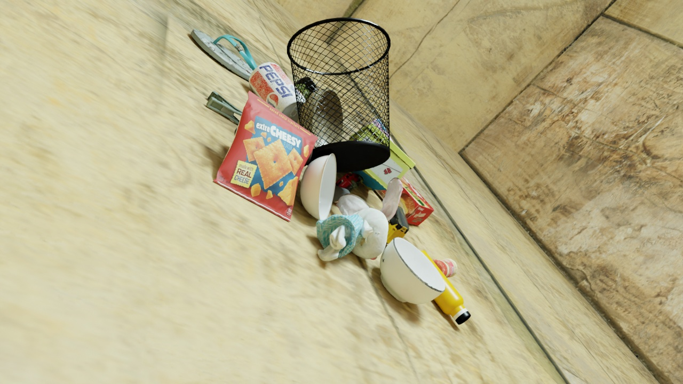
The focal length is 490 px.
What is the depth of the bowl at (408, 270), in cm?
78.2
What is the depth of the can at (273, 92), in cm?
103.3
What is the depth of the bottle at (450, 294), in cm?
88.7
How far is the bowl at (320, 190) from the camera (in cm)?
77.5
